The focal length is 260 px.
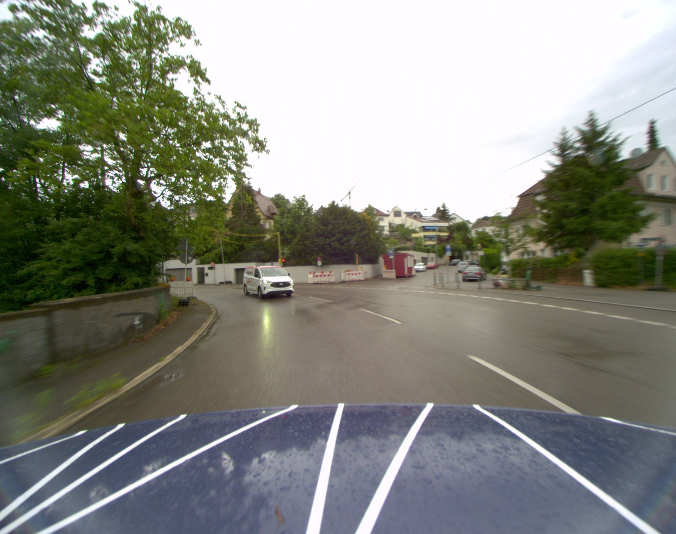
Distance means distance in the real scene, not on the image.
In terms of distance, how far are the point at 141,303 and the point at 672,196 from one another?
38984 mm

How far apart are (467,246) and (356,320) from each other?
8119 centimetres

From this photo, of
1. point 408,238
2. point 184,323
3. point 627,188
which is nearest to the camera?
point 184,323

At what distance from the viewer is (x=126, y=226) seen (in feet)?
40.7

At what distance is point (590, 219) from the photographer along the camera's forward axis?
18706mm

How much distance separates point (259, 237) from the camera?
36.9 metres

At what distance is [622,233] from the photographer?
17.9 m

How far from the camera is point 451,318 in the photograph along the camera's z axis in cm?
819

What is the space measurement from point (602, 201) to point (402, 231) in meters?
57.8

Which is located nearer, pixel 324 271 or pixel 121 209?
pixel 121 209

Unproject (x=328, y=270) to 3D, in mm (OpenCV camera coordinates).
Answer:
(-1121, 355, 30416)

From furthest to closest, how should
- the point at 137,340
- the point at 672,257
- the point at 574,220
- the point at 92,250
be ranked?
the point at 574,220 > the point at 672,257 > the point at 92,250 > the point at 137,340

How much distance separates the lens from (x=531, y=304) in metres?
9.77

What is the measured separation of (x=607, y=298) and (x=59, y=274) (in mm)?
22250

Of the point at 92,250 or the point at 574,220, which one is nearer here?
the point at 92,250

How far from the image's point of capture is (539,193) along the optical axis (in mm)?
27668

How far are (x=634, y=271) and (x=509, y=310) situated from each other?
1253cm

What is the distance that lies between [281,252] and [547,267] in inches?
983

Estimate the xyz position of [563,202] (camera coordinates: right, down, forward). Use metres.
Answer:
(17.36, -4.97, 20.16)

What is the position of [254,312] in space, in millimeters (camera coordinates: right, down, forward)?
(-3626, 1975, 11393)

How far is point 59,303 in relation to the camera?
454 inches

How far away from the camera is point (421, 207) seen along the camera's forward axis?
29675 mm

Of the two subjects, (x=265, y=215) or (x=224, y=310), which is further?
(x=265, y=215)
